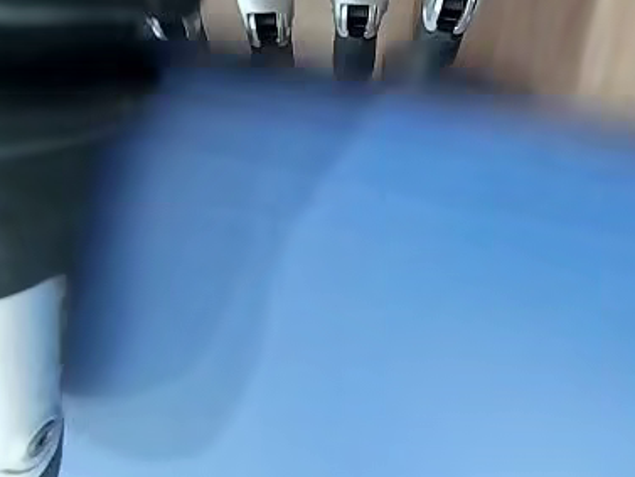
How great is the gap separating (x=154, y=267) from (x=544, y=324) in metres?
0.059

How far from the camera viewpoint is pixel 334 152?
0.238 ft

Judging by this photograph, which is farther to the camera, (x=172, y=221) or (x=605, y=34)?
(x=605, y=34)

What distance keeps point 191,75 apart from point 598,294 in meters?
0.066

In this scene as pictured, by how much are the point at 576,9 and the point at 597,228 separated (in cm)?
41.8

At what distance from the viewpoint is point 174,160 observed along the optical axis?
0.072 metres

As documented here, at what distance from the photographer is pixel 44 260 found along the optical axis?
6.2 cm

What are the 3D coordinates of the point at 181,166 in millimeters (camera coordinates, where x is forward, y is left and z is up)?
(72, 19, 10)

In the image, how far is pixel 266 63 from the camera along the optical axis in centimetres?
7.3

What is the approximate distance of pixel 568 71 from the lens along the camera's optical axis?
1.474 feet

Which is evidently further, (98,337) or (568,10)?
(568,10)

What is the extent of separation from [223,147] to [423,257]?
1.31 inches

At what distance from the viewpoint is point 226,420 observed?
112 mm

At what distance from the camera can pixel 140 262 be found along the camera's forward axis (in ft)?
0.249

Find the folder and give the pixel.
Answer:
[447, 344]

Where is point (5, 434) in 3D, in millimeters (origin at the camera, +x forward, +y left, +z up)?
(68, 42, -26)

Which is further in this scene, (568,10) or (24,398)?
(568,10)

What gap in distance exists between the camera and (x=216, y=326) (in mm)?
80
